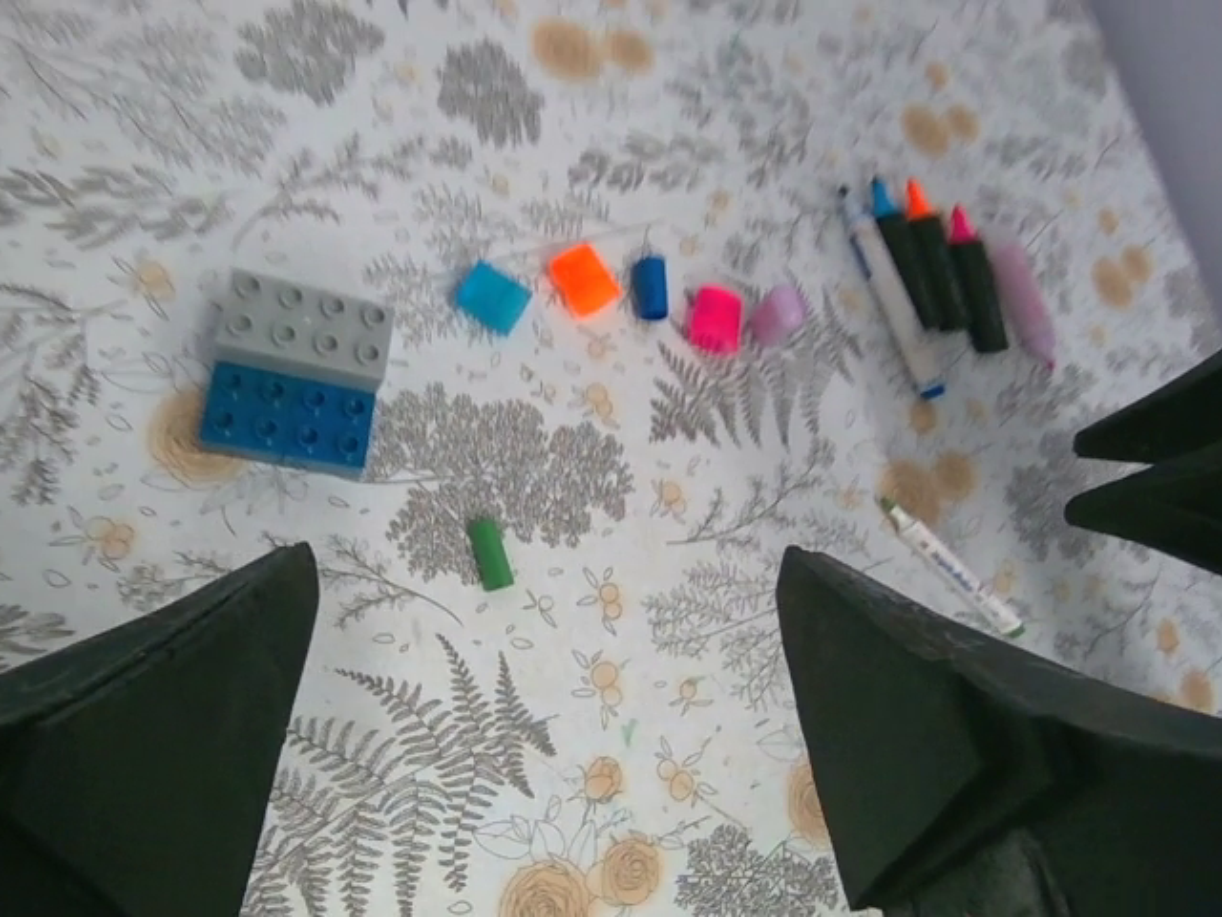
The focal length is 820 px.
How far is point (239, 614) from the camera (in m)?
0.115
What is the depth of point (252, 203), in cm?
36.1
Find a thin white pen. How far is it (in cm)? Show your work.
Pixel: (915, 533)
Endpoints: (880, 500), (1019, 634)
Size in the image = √((1019 - 880)² + (634 - 500)²) = 193 px
Actual size ≈ 11.0 cm
Distance = focal length × actual size / size in the image = 820 × 11.0 / 193 = 46.7 cm
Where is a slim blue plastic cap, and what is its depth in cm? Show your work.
Pixel: (652, 304)
Endpoints: (646, 257), (653, 320)
Size in the image = √((653 - 646)² + (320 - 257)²) = 63 px
Actual size ≈ 3.3 cm
Distance = focal length × actual size / size in the image = 820 × 3.3 / 63 = 43.0 cm
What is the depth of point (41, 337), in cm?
31.6
